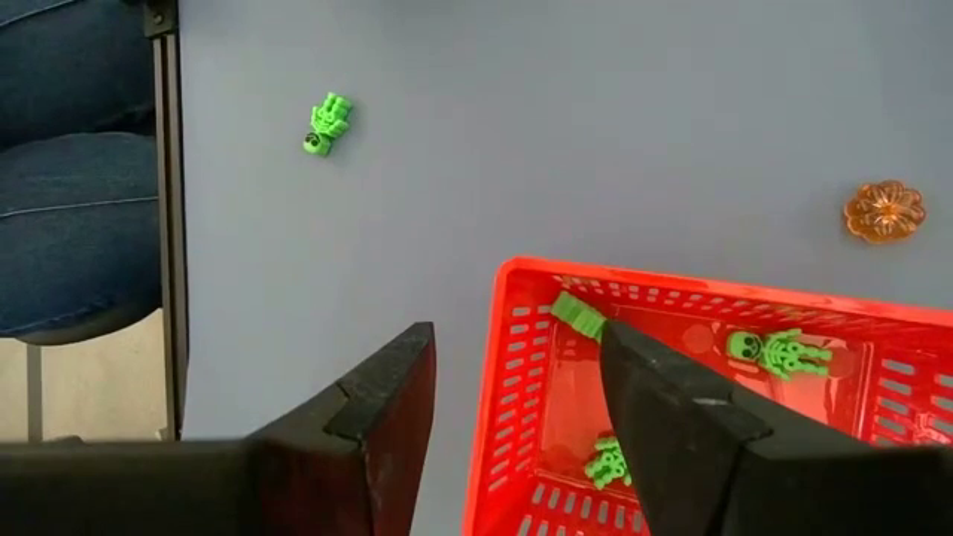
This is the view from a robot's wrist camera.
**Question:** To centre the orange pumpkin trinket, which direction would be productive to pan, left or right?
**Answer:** right

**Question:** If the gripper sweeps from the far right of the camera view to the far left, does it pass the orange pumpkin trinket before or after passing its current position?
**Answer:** before

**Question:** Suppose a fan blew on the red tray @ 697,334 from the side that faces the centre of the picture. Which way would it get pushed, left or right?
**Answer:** right

